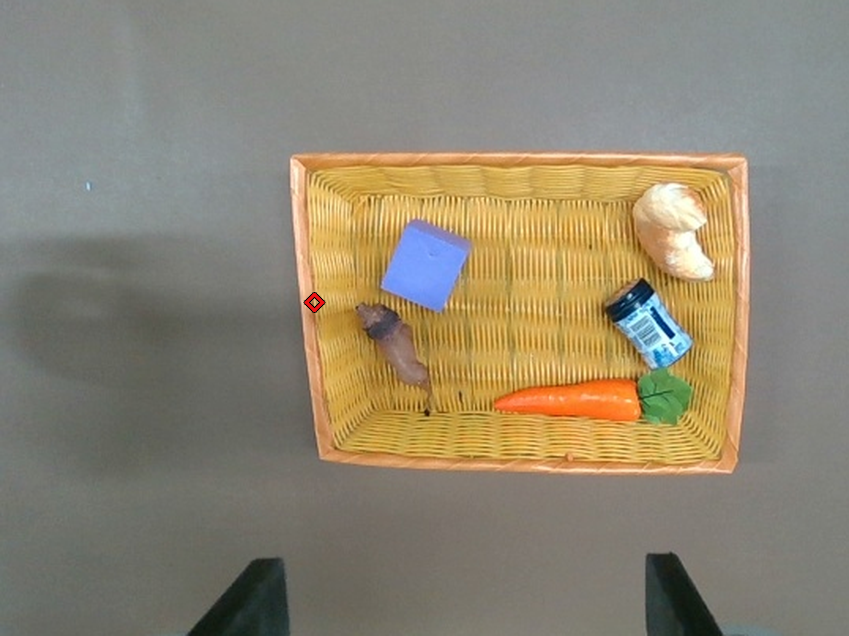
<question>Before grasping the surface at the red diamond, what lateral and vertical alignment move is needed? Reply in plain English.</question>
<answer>I'd say 159 millimetres left and 50 millimetres up.</answer>
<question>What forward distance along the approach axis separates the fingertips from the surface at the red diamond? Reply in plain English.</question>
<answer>Roughly 393 millimetres.</answer>
